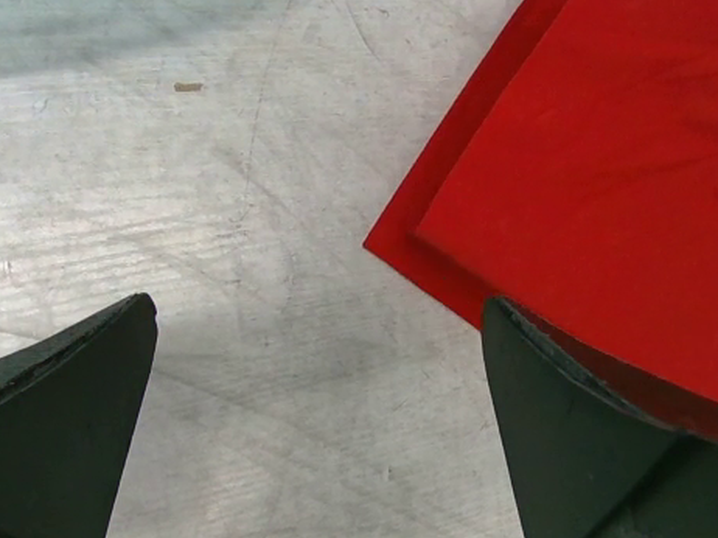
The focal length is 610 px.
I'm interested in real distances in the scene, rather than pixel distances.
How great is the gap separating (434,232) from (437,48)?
0.296 feet

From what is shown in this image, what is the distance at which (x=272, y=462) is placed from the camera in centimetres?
23.3

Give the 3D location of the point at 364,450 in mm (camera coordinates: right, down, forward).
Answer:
(2, 71, 245)

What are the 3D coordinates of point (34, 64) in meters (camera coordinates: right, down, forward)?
(-0.118, -0.074, 0.214)

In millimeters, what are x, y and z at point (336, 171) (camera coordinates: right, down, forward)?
(-9, -40, 248)

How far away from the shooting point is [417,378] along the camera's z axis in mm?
254

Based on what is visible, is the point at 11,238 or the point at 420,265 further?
the point at 420,265

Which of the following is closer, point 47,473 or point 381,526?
point 47,473

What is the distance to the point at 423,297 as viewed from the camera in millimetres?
257

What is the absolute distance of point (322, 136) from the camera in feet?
0.813

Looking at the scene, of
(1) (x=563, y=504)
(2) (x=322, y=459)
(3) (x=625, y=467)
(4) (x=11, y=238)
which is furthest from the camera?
(2) (x=322, y=459)

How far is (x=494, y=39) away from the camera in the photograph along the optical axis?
27.6 centimetres

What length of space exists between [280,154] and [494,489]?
16.4cm

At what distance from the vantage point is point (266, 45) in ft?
0.796

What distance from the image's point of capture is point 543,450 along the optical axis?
0.357ft

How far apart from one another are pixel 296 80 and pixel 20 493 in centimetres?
19.3

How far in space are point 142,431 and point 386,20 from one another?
7.58 inches

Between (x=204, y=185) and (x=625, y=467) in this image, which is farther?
(x=204, y=185)

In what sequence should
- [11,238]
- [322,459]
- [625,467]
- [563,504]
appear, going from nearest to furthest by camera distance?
[625,467], [563,504], [11,238], [322,459]

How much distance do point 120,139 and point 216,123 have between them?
3.6 centimetres

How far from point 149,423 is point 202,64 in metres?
0.137

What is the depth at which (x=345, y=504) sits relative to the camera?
0.241 metres

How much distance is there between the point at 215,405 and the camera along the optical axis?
228 mm
